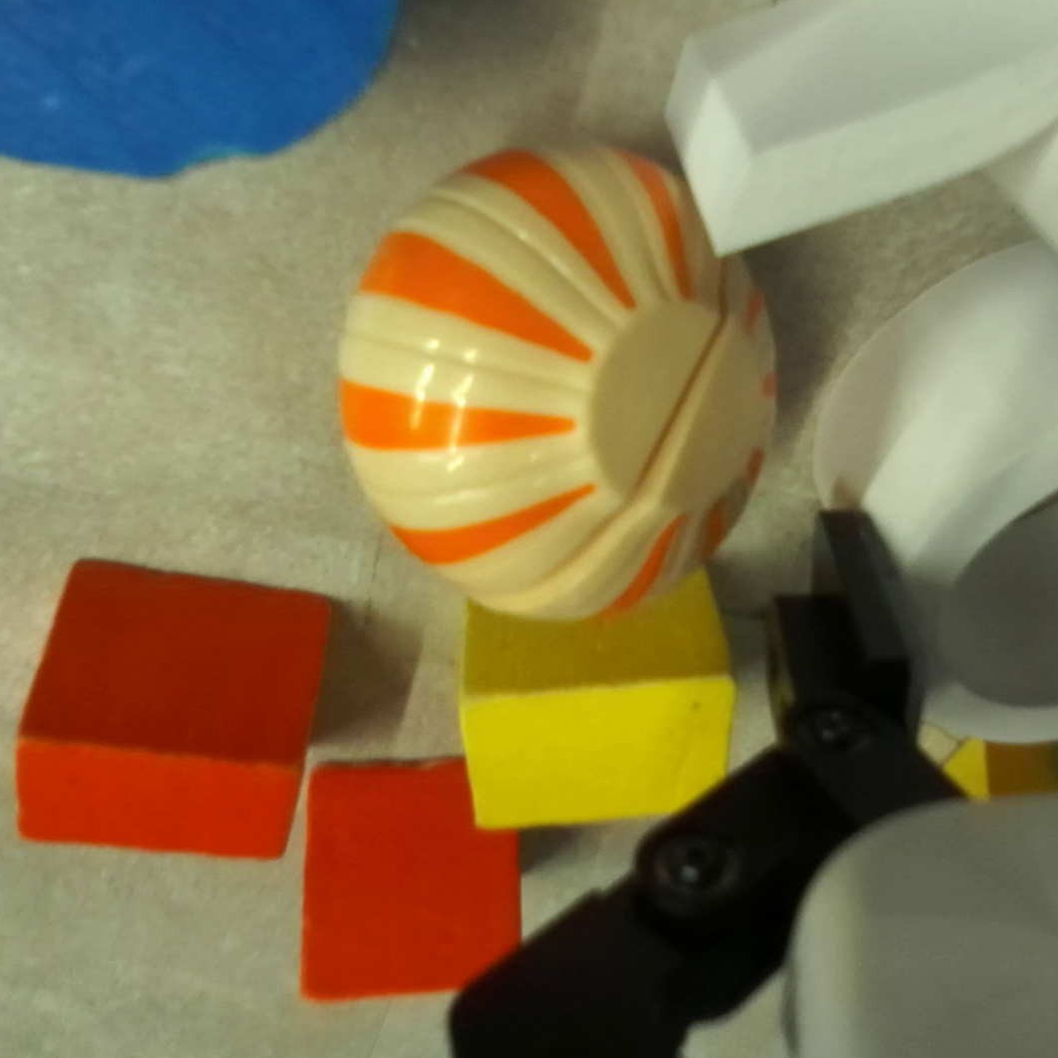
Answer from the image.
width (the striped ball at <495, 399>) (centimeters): 4.8
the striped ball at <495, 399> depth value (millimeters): 108
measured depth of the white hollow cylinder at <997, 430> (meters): 0.127
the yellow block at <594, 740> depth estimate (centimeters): 16.0
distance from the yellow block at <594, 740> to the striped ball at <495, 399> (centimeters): 6.8
